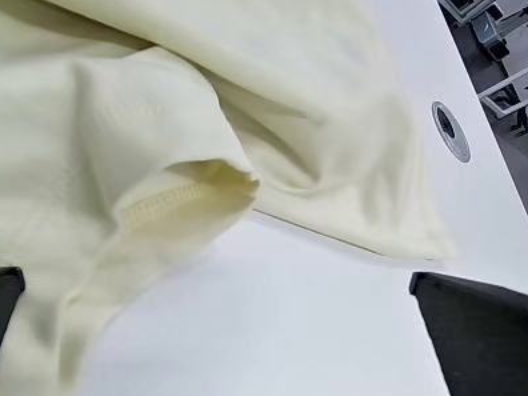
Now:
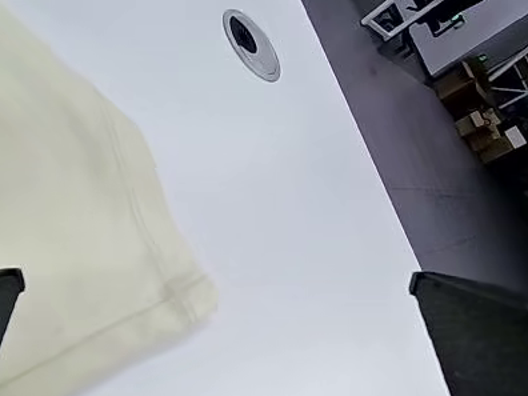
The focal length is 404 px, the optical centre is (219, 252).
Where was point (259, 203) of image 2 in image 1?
[471, 264]
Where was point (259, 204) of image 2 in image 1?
[471, 265]
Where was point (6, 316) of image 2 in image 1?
on the gripper
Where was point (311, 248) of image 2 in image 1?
hidden
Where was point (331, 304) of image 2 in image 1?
hidden
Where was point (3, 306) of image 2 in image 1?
on the gripper
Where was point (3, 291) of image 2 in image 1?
on the gripper
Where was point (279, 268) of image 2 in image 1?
hidden
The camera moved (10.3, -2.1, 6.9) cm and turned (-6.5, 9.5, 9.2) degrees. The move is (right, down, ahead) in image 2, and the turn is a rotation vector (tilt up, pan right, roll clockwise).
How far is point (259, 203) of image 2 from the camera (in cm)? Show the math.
Match in image 1: (471, 264)
Lens distortion: small
Corrected for the turn = (471, 264) rotated by (6.5, -9.5, -9.2) degrees = (383, 187)
Parallax in x = 383 - 259 = 124 px
Pixels from centre = 383 - 219 = 164 px
Depth = (focal length * move right - pixels from centre * move ahead) / parallax = (404 * 10.3 - 164 * 6.9) / 124 = (4161.2 - 1131.6) / 124 = 3029.6 / 124 = 24.4 cm
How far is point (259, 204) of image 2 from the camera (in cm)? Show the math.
Match in image 1: (471, 265)
Lens distortion: small
Corrected for the turn = (471, 265) rotated by (6.5, -9.5, -9.2) degrees = (383, 188)
Parallax in x = 383 - 259 = 124 px
Pixels from centre = 383 - 219 = 164 px
Depth = (focal length * move right - pixels from centre * move ahead) / parallax = (404 * 10.3 - 164 * 6.9) / 124 = (4161.2 - 1131.6) / 124 = 3029.6 / 124 = 24.4 cm
